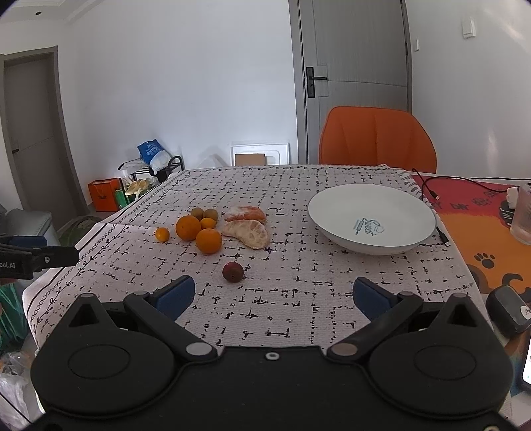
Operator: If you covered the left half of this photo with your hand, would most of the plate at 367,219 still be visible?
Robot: yes
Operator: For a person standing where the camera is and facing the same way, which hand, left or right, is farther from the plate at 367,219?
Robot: left
